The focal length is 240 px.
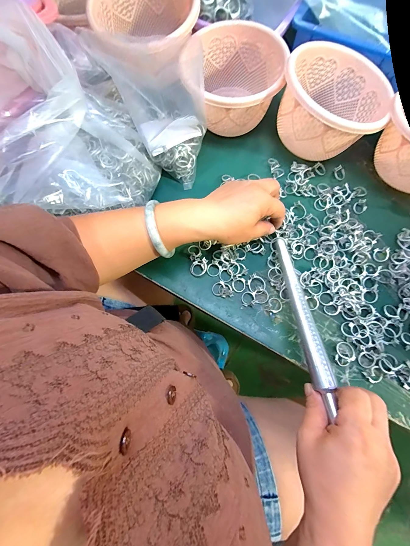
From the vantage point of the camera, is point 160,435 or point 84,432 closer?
point 84,432

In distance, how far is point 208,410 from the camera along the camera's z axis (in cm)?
19.5

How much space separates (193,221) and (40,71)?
250mm

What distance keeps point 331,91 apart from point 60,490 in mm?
534

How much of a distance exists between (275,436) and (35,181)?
0.50 metres

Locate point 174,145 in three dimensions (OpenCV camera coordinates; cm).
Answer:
(-4.3, -18.5, 34.9)

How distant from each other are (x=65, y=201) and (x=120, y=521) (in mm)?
308

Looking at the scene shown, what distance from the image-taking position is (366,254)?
0.32 m

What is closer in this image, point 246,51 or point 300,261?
point 300,261

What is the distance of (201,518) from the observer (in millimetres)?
141

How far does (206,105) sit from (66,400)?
0.37 meters

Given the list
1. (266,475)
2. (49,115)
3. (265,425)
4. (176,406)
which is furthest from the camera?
(265,425)

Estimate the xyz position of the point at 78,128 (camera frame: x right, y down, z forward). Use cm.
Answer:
(-16.0, -18.2, 30.5)

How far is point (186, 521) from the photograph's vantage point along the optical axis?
0.453 feet

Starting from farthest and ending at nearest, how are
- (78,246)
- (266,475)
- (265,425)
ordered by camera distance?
(265,425), (266,475), (78,246)

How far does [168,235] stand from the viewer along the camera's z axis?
0.27 m

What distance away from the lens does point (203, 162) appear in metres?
0.38

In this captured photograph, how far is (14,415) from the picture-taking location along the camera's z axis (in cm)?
11.4

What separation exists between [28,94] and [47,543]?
41.5 centimetres

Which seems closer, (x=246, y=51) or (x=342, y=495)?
(x=342, y=495)

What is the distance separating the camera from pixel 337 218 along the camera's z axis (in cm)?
34.4

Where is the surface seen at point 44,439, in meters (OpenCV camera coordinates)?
(-0.071, 0.073, 0.107)

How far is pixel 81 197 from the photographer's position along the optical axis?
0.30 m
